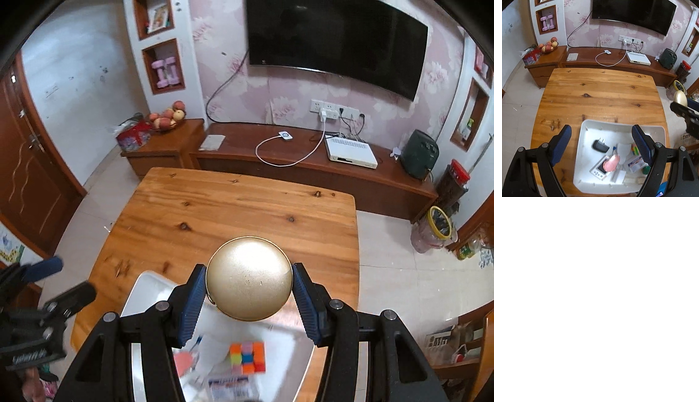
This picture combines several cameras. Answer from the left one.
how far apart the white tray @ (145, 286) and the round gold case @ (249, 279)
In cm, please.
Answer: ~28.3 centimeters
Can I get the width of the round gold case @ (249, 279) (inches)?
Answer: ~2.0 inches
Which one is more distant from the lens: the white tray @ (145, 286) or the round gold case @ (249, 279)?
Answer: The white tray
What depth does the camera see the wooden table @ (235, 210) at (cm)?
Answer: ~45.4 centimeters
